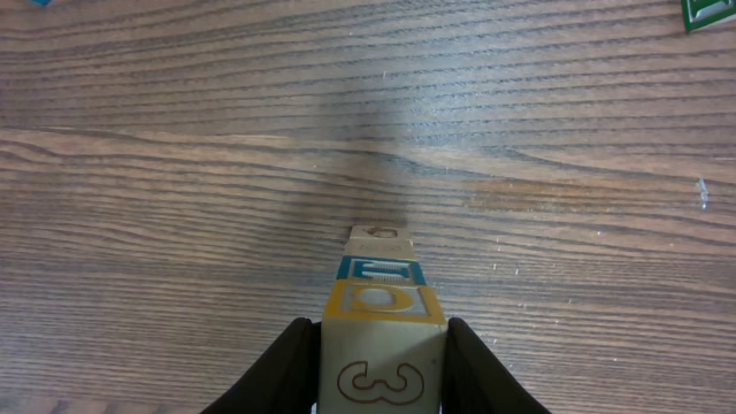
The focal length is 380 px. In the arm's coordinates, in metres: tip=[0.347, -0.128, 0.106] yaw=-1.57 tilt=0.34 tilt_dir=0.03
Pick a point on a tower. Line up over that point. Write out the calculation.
Tower: pixel (380, 303)
Where the gripper would land: (365, 339)
Offset right in the picture ≈ 0.003 m
Offset up in the picture ≈ 0.010 m
Picture right, in the arm's axes = (cos(yaw), sin(yaw)) = (cos(-1.57), sin(-1.57)) = (0.001, -1.000)
Picture up, in the arm's axes = (-sin(yaw), cos(yaw)) = (1.000, 0.001)
Move = offset right × picture right + offset up × picture up = 0.003 × (0.001, -1.000) + 0.010 × (1.000, 0.001) = (0.010, -0.003) m
New position = tip + move = (0.347, -0.128) + (0.010, -0.003) = (0.357, -0.131) m
Length of the move = √(0.010² + (-0.003)²) = 0.010 m
Lined up to begin with (within 0.02 m)? 0.010 < 0.02, so yes
